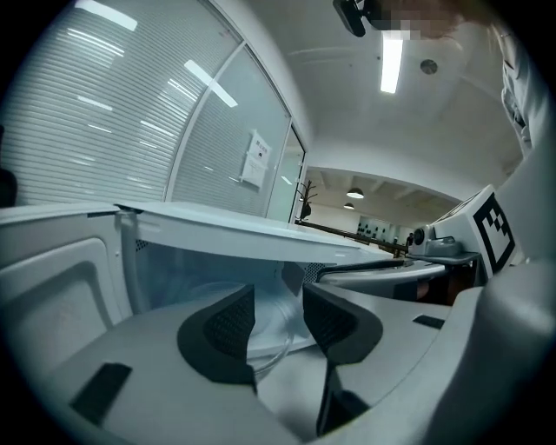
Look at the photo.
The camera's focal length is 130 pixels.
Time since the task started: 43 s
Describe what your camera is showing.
A gripper with two dark fingers is in front of an open white microwave-like appliance, in a bright room with blinds behind glass panels on the left and lights on the ceiling.
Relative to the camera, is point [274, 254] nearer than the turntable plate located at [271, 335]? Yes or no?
yes
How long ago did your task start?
43 seconds ago
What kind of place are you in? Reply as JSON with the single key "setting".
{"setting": "indoor office or lab-like room"}
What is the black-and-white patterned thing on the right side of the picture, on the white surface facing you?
A square printed marker
